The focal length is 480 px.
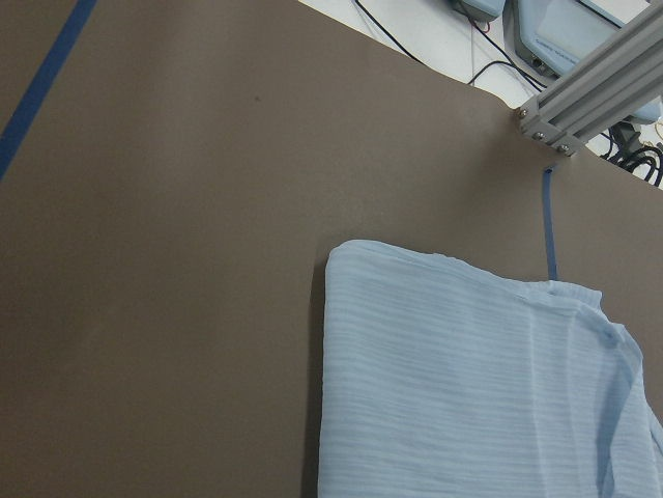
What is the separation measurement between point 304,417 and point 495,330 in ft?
0.54

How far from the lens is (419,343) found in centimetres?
32.3

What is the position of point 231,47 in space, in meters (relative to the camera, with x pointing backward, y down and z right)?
(-0.347, -0.147, -0.072)

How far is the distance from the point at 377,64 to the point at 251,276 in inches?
9.06

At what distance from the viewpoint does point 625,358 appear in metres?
0.41

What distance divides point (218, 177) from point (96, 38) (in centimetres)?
11.6

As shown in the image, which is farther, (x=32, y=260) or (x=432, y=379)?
(x=432, y=379)

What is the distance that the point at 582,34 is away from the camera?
0.78 metres

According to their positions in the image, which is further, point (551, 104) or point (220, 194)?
point (551, 104)

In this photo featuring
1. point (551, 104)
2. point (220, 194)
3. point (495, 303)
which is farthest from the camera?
point (551, 104)

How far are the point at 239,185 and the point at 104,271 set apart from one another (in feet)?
0.32

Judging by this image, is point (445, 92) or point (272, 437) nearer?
point (272, 437)

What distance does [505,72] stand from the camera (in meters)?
0.69

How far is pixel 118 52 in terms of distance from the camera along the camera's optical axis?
1.000 ft

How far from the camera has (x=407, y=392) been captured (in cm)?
30.4

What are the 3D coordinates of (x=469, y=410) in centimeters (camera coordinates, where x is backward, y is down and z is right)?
(-31.9, 10.5, 9.1)

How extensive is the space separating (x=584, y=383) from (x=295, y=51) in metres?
0.34

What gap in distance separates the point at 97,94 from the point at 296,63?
14.8 centimetres

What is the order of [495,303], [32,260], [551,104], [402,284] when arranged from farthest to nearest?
[551,104]
[495,303]
[402,284]
[32,260]

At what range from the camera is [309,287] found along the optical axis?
30.3cm

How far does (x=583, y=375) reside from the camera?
381 mm

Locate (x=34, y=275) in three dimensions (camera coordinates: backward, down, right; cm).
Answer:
(-23.7, 1.2, -14.7)

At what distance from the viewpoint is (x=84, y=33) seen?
11.77 inches
